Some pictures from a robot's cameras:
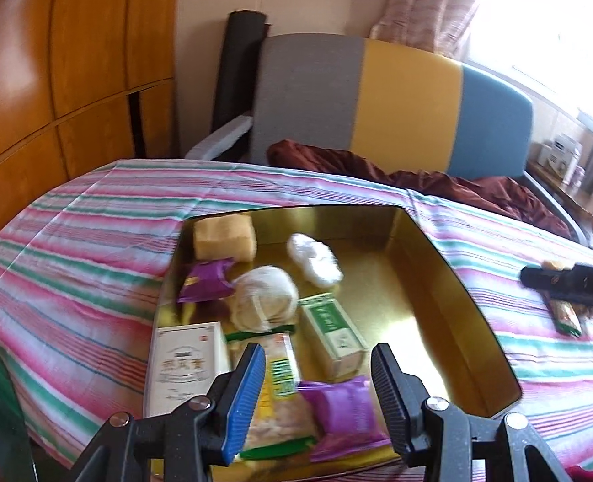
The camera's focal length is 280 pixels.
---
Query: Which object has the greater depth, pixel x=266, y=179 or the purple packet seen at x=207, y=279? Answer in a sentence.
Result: Seen from the camera, of pixel x=266, y=179 and the purple packet seen at x=207, y=279 the further one is pixel x=266, y=179.
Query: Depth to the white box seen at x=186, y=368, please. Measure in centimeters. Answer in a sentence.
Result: The camera's distance to the white box seen at x=186, y=368 comes out to 16.5 cm.
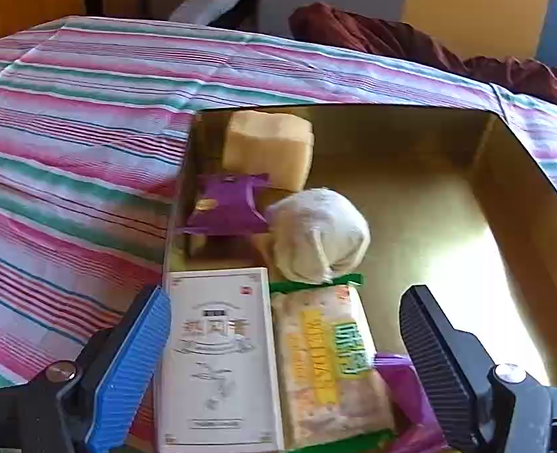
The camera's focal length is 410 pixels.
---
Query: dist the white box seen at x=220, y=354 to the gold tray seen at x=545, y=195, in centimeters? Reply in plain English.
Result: Straight-line distance, the white box seen at x=220, y=354 to the gold tray seen at x=545, y=195: 26.6 cm.
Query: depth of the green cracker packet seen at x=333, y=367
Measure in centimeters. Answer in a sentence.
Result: The green cracker packet seen at x=333, y=367 has a depth from the camera of 20.5 cm.
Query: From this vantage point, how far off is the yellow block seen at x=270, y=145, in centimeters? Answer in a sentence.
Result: The yellow block seen at x=270, y=145 sits 28.9 cm from the camera.
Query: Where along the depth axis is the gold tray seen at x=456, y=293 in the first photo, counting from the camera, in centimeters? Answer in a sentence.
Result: The distance from the camera to the gold tray seen at x=456, y=293 in the first photo is 24.5 cm.
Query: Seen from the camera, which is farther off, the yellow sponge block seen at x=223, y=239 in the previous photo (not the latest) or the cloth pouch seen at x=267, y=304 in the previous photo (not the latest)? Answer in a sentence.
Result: Between the cloth pouch seen at x=267, y=304 in the previous photo (not the latest) and the yellow sponge block seen at x=223, y=239 in the previous photo (not the latest), the one that lies farther from the camera is the yellow sponge block.
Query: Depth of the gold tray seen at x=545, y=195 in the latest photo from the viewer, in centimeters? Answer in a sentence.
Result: The camera sees the gold tray seen at x=545, y=195 in the latest photo at a depth of 27.1 cm.
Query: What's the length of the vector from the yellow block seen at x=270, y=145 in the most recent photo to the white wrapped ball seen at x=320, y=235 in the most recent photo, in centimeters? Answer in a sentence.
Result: Between the yellow block seen at x=270, y=145 in the most recent photo and the white wrapped ball seen at x=320, y=235 in the most recent photo, the distance is 9.0 cm.
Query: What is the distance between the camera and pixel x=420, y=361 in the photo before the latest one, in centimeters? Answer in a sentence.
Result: The camera's distance to pixel x=420, y=361 in the photo before the latest one comes out to 22.6 cm.
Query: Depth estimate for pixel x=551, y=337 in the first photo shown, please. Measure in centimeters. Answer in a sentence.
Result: The distance between the lens and pixel x=551, y=337 in the first photo shown is 24.0 cm.
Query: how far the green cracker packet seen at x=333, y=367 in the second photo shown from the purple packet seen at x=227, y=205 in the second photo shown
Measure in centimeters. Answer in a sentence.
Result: From the green cracker packet seen at x=333, y=367 in the second photo shown to the purple packet seen at x=227, y=205 in the second photo shown it is 13.0 cm.
